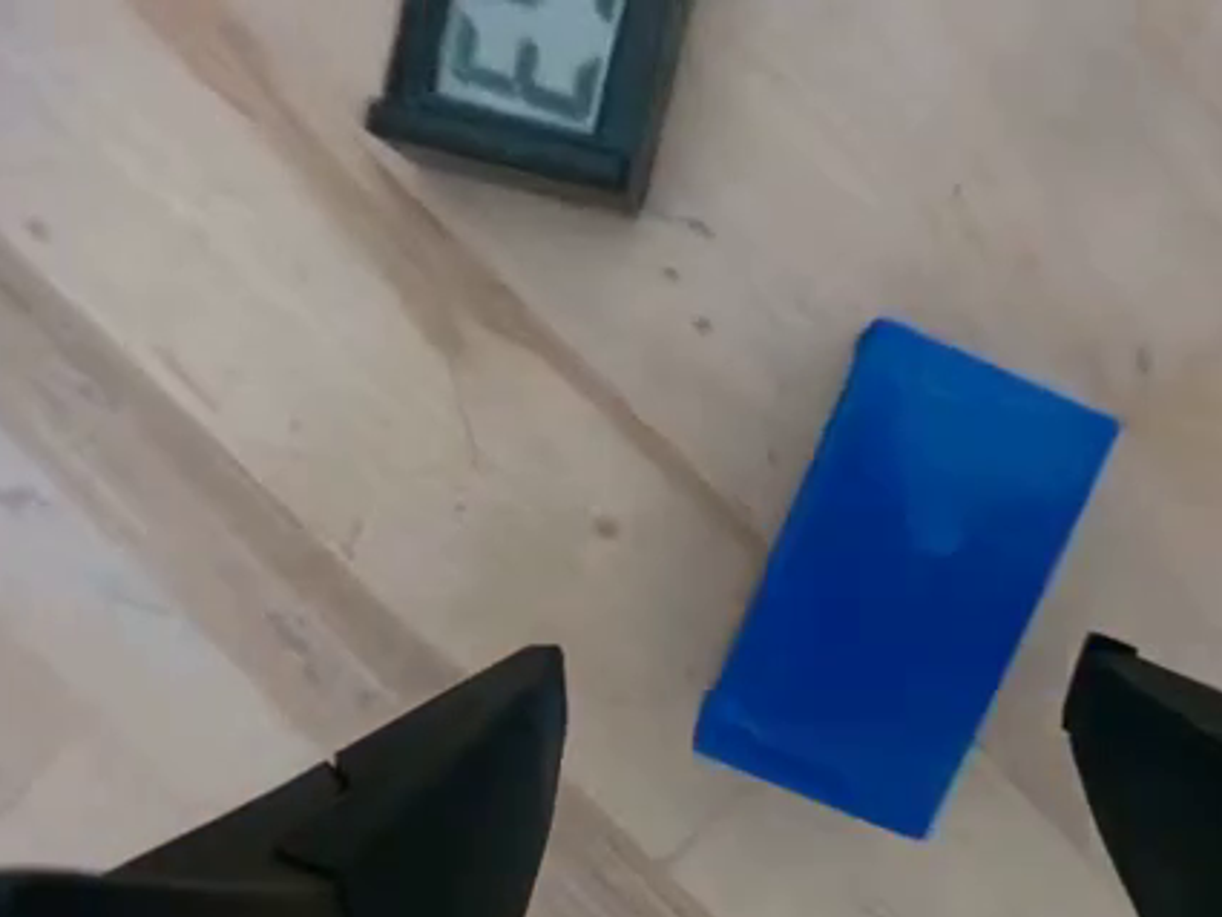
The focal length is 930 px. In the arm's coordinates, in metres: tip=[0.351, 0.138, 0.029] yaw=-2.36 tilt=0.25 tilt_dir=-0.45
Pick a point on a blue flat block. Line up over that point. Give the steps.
Blue flat block: pixel (910, 579)
Going straight down, the gripper lands at: (815, 640)
Offset right in the picture ≈ 0.013 m
Offset up in the picture ≈ 0.009 m
Picture right, in the arm's axes = (cos(yaw), sin(yaw)) = (cos(-2.36), sin(-2.36)) = (-0.710, -0.704)
Picture up, in the arm's axes = (-sin(yaw), cos(yaw)) = (0.704, -0.710)
Move = offset right · picture right + offset up · picture up = 0.013 · (-0.710, -0.704) + 0.009 · (0.704, -0.710) = (-0.003, -0.016) m
Target = tip + move = (0.351, 0.138) + (-0.003, -0.016) = (0.348, 0.122) m
Distance to move = √((-0.003)² + (-0.016)²) = 0.016 m
Already lined up (within 0.02 m)? 0.016 < 0.02, so yes
